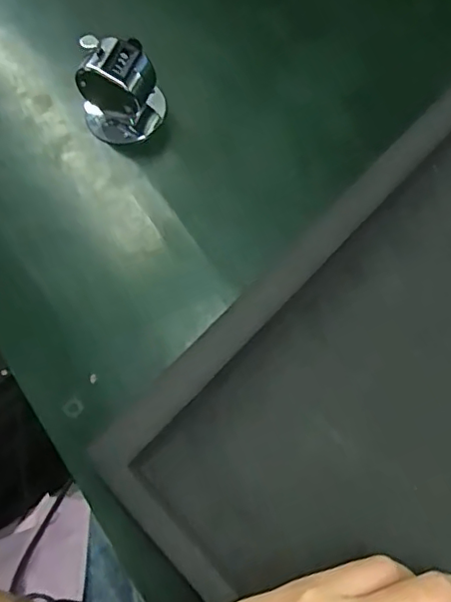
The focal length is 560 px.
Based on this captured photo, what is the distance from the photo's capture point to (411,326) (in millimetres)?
291

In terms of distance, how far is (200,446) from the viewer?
0.283m

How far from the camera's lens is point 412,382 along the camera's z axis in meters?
0.285

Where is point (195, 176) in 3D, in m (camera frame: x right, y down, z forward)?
(-0.019, -0.082, 0.355)

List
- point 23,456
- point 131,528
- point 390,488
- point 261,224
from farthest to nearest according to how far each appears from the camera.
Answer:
point 23,456 > point 261,224 > point 131,528 > point 390,488

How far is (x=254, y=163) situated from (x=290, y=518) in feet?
0.678

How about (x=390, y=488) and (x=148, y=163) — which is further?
(x=148, y=163)

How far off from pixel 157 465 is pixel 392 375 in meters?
0.125

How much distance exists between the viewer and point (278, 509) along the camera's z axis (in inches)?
10.75

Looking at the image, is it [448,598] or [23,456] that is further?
[23,456]

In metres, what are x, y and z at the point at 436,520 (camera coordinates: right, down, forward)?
(0.096, 0.097, 0.263)

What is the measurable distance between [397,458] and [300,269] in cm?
10.1

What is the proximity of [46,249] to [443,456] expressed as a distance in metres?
0.250

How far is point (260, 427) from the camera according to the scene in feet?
0.929

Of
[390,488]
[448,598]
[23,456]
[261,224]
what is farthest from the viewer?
[23,456]

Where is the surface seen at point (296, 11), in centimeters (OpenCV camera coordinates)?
(5.2, -21.1, 38.6)

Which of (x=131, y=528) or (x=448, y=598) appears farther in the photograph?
(x=131, y=528)

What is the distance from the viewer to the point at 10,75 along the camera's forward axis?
1.282 ft

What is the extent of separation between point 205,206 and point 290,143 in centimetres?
7.0

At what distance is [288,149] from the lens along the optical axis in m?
0.352

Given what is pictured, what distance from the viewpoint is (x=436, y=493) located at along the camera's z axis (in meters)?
0.268

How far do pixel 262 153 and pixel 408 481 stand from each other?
208 mm

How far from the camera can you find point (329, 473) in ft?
0.899
